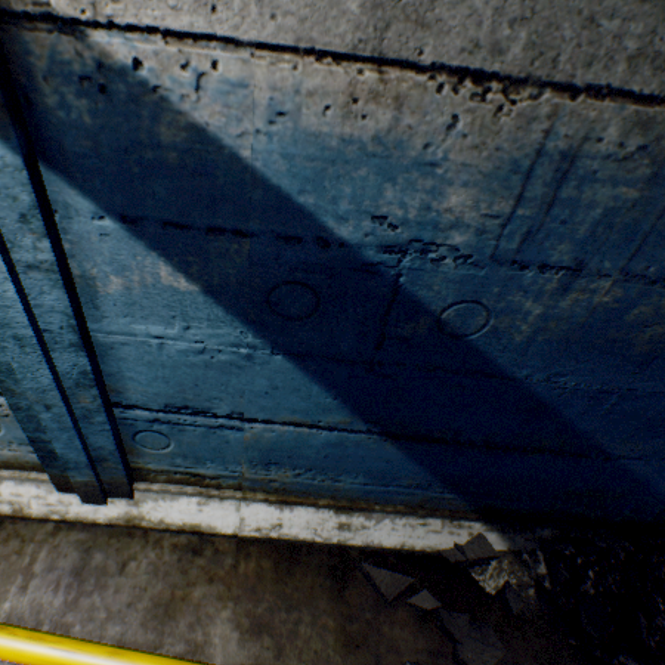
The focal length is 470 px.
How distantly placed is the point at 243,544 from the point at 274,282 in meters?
1.15

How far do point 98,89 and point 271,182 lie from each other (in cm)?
30

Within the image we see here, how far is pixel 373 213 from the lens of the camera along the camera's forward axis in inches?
33.7

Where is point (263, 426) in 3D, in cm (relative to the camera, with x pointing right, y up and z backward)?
(-20, -27, -138)

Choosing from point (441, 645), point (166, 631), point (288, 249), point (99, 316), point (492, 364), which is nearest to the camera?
point (288, 249)

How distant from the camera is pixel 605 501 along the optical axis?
5.54ft

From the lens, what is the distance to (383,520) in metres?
1.75

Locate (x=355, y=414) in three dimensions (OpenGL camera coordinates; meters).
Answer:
(0.06, -0.22, -1.33)

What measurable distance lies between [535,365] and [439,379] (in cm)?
23

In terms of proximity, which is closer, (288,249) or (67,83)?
(67,83)

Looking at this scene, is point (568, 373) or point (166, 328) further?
point (568, 373)

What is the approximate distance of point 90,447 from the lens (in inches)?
55.3

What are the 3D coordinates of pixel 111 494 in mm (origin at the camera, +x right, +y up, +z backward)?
(-763, -550, -1634)

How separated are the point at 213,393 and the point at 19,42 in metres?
0.87

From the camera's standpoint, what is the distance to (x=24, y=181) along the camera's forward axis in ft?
2.50

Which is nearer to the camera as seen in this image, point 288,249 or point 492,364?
point 288,249

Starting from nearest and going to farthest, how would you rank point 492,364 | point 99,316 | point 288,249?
point 288,249 < point 99,316 < point 492,364

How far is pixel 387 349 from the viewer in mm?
1130

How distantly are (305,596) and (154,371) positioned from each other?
3.19ft

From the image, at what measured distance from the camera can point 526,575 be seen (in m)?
1.78

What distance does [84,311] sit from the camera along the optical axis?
1.04 meters

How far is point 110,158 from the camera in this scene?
77cm

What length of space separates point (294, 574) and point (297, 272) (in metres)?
1.20
